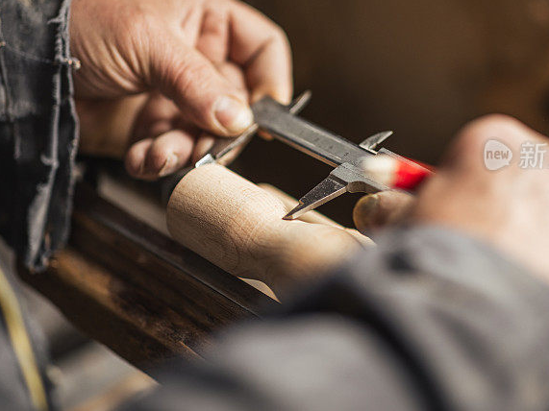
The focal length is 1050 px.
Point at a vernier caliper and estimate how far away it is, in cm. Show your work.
Location: (312, 147)
Edges: (218, 139), (389, 187)
Span in the image = √((389 − 218)² + (187 − 139)²) = 178 px
Actual span ≈ 8.5 cm
Depth = focal length × actual span ÷ span in the image = 1050 × 8.5 ÷ 178 = 50.1 cm
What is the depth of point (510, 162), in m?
0.40
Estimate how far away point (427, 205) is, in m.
0.40
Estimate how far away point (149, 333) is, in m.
0.48
